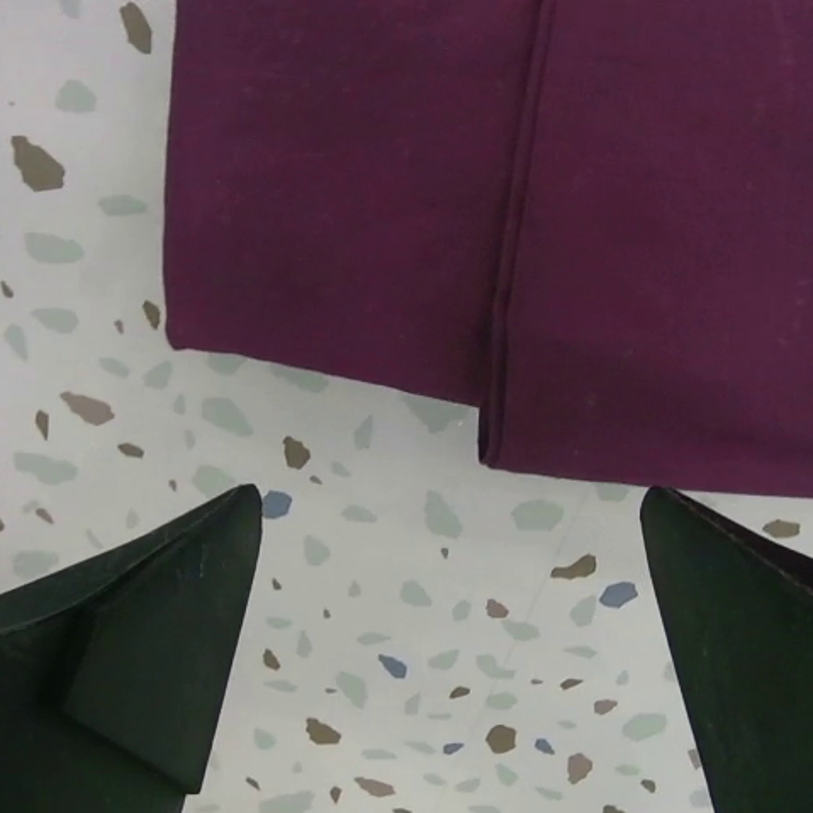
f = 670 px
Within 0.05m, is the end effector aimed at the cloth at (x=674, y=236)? No
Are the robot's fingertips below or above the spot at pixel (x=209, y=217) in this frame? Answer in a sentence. In the frame, the robot's fingertips are below the spot at pixel (x=209, y=217).
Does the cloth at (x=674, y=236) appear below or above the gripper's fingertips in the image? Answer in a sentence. The cloth at (x=674, y=236) appears above the gripper's fingertips in the image.
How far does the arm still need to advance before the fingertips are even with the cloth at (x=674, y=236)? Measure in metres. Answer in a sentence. The gripper's remaining advance to be level with the cloth at (x=674, y=236) is 0.077m.
